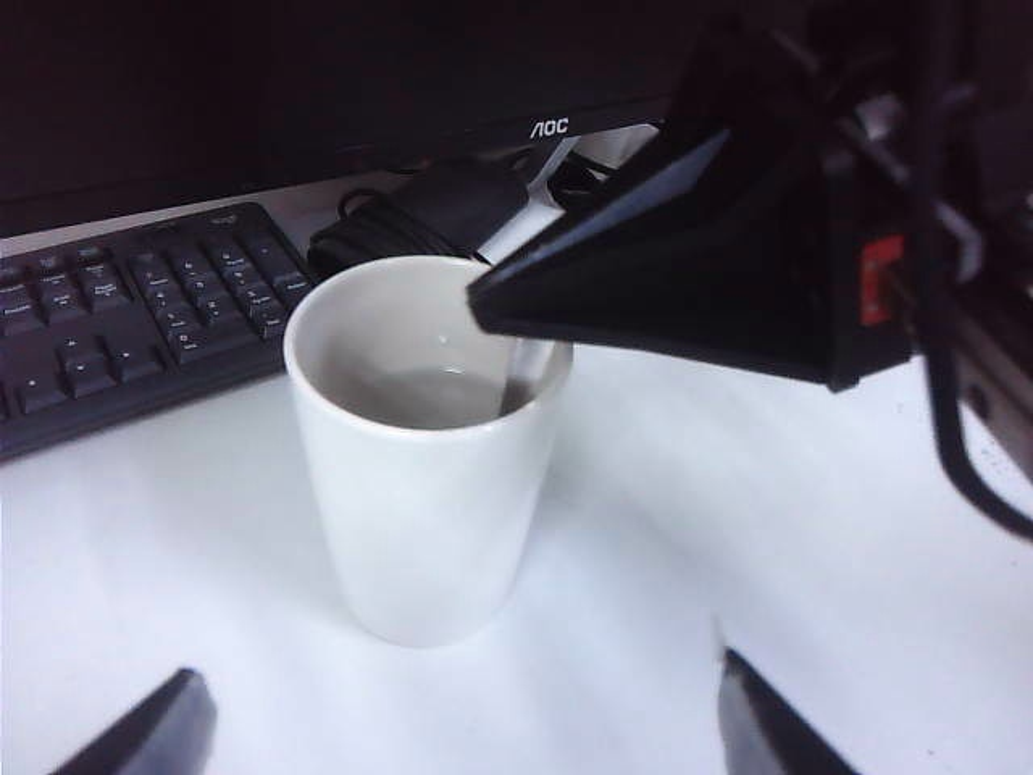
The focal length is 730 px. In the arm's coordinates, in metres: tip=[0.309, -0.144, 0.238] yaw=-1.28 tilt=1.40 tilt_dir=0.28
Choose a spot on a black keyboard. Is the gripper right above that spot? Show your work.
Black keyboard: at (128, 322)
Where the gripper would land: below the image
Offset right in the image ≈ -0.167 m
Offset up in the image ≈ 0.229 m
Image right, in the arm's axes = (cos(yaw), sin(yaw)) = (cos(-1.28), sin(-1.28)) = (0.287, -0.958)
Image up, in the arm's axes = (-sin(yaw), cos(yaw)) = (0.958, 0.287)
Move = offset right × image right + offset up × image up = -0.167 × (0.287, -0.958) + 0.229 × (0.958, 0.287) = (0.171, 0.226) m
Goal = tip + move = (0.309, -0.144) + (0.171, 0.226) = (0.480, 0.082) m
Distance to move = √(0.171² + 0.226²) = 0.283 m
Lined up (within 0.02 m)? 0.283 ≥ 0.02, so no
